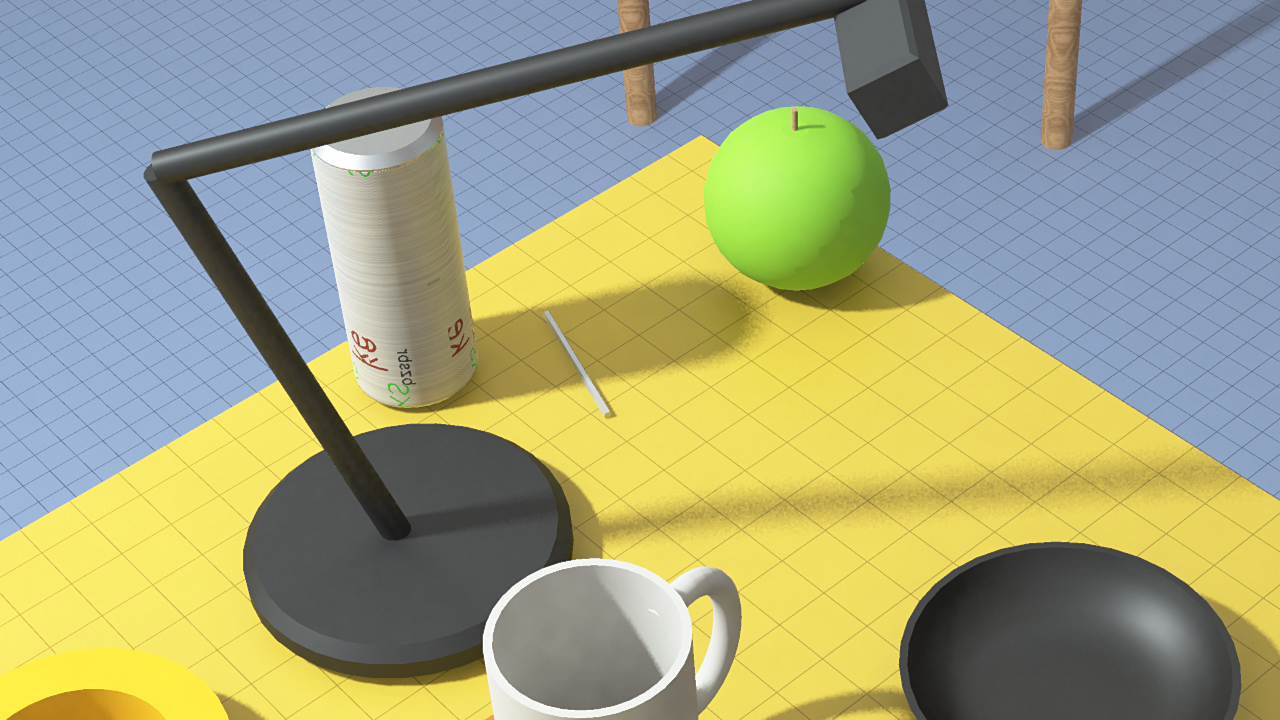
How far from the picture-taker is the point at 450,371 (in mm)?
988

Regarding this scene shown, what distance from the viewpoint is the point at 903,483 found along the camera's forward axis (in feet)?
3.108

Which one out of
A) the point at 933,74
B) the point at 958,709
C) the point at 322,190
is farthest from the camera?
the point at 322,190

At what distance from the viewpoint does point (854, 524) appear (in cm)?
93.2

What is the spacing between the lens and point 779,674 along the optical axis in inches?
34.57

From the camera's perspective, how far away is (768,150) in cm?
99.6

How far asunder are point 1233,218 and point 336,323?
2.539 feet

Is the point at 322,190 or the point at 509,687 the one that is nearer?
the point at 509,687

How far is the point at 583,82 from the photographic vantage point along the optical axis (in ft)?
7.355

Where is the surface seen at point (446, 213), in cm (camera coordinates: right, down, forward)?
(-7.7, -5.8, 94.3)

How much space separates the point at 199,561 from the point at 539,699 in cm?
18.7

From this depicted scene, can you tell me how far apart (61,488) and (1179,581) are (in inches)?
47.45

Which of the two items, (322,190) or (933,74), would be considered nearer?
(933,74)

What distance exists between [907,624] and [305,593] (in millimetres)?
228

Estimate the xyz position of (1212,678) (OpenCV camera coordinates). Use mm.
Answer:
(204, 114, 844)

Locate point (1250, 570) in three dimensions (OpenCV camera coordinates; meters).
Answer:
(0.233, 0.080, 0.901)

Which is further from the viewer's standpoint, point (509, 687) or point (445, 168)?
point (445, 168)

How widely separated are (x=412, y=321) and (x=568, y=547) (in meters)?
0.119

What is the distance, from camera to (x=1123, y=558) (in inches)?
34.57

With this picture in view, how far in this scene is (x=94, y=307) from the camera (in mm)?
2041

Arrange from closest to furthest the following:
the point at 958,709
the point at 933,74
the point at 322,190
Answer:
the point at 933,74 → the point at 958,709 → the point at 322,190

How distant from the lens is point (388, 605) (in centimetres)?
89.2

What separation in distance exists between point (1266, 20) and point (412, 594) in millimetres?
1567
